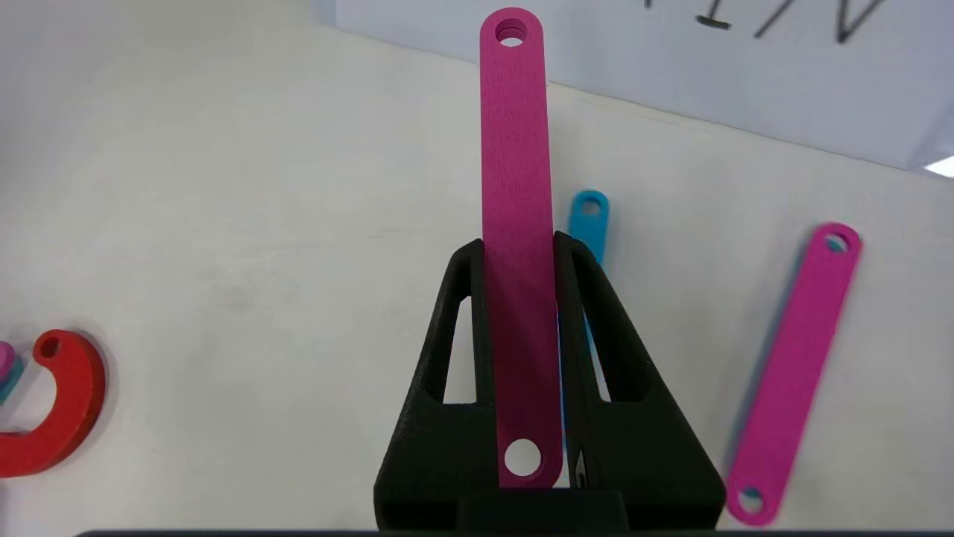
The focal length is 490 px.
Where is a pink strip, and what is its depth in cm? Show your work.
Position in the image: (515, 186)
Opposite edges: (483, 249), (553, 246)
Size in pixels = sqrt((553 - 483)^2 + (249 - 246)^2) = 70 px
Physical size ≈ 1.8 cm
Depth = focal length * physical size / size in pixels = 490 * 1.8 / 70 = 12.6 cm
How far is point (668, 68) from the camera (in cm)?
23.1
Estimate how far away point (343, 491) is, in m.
0.207
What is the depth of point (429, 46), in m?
0.265
